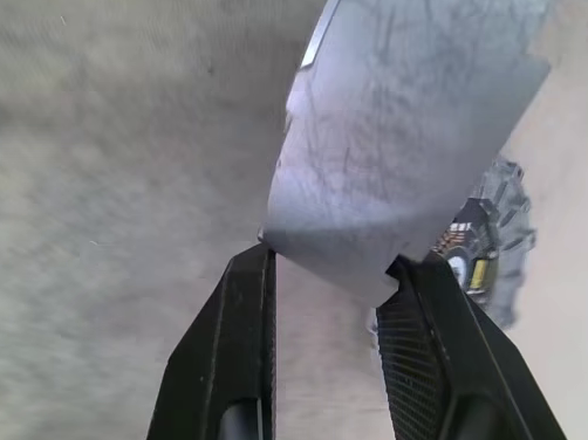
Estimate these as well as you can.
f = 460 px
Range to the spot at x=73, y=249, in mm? 106 mm.
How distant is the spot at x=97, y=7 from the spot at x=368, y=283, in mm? 82 mm.
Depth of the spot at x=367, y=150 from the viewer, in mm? 70 mm.
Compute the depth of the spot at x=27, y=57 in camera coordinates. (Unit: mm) 93 mm.
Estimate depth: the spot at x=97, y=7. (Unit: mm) 98 mm.
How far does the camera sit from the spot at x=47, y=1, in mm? 93 mm.
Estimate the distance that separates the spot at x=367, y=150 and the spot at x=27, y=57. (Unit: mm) 74 mm.
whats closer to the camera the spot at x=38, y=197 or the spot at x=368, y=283 The spot at x=368, y=283.
